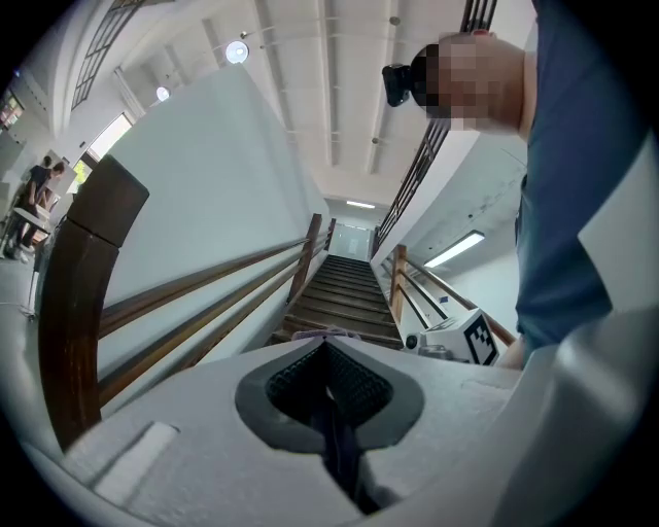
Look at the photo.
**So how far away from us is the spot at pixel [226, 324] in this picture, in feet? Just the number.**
2.4

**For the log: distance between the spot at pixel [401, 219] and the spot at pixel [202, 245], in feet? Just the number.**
7.9

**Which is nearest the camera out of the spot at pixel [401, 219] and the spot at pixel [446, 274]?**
spot at pixel [401, 219]

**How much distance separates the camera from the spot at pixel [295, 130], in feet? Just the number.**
13.9

